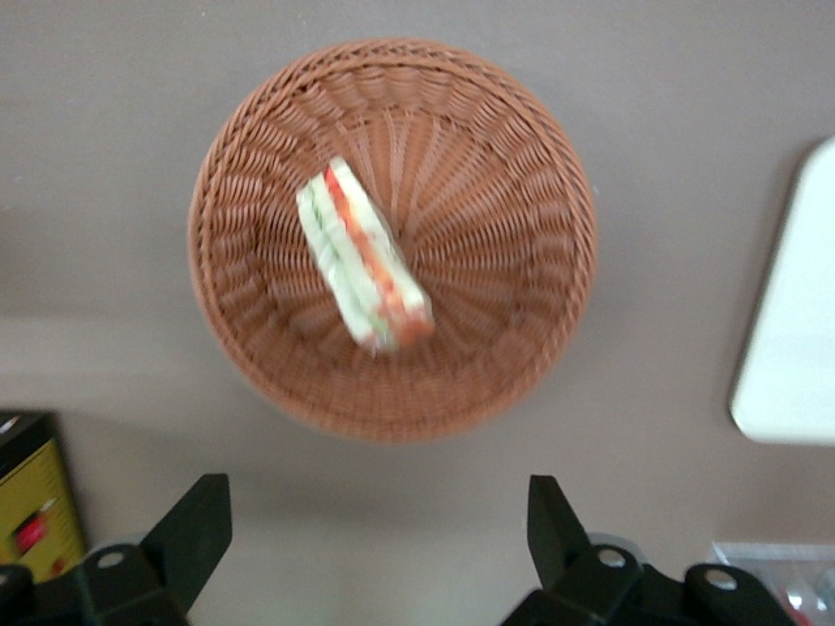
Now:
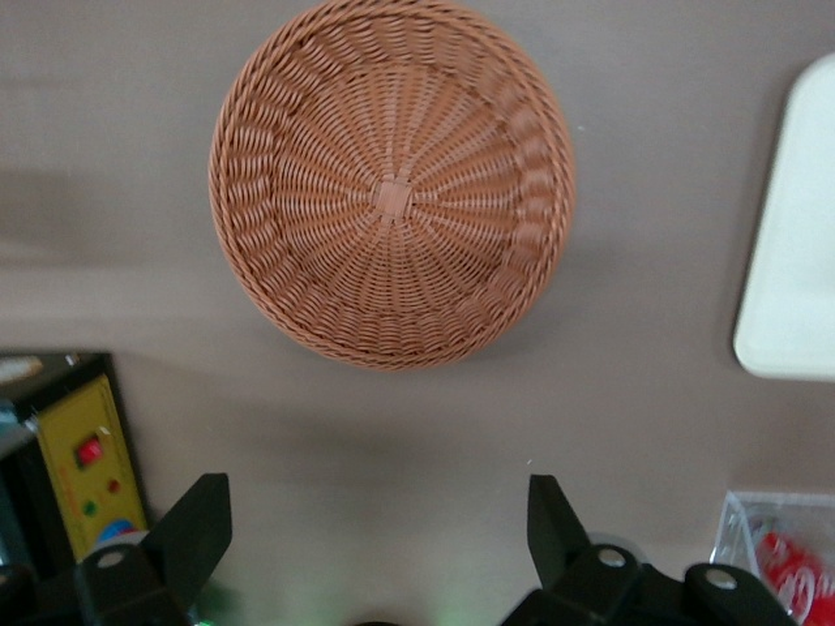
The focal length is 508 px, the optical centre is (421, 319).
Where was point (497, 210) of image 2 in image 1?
[507, 272]
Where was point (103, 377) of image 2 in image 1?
[50, 443]
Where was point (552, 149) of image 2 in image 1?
[576, 218]
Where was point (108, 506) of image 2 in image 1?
hidden
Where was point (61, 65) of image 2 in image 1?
[0, 84]
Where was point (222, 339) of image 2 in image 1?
[192, 398]
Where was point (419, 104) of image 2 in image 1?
[428, 157]
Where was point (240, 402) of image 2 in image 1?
[211, 464]
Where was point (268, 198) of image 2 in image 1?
[252, 251]
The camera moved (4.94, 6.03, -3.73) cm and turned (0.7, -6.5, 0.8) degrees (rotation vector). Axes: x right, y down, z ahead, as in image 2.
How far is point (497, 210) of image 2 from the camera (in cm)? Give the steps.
Match in image 1: (507, 272)
Lens distortion: small
With the camera's turn undone = (507, 272) rotated by (-0.7, 6.5, -0.8) degrees = (567, 275)
Shift in x = 567 - 497 = 70 px
Pixels from centre = 567 - 421 = 146 px
Depth = (focal length × move right - pixels from centre × move ahead) / shift = (508 × 4.94 - 146 × (-3.73)) / 70 = (2509.52 - (-544.58)) / 70 = 3054.1 / 70 = 43.6 cm
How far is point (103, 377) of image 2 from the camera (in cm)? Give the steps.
Match in image 1: (50, 443)
Lens distortion: small
With the camera's turn undone = (50, 443) rotated by (-0.7, 6.5, -0.8) degrees = (133, 445)
Shift in y = 445 - 377 = 68 px
Pixels from centre = 445 - 319 = 126 px
Depth = (focal length × move down - pixels from centre × move ahead) / shift = (508 × 6.03 - 126 × (-3.73)) / 68 = (3063.24 - (-469.98)) / 68 = 3533.22 / 68 = 52.0 cm
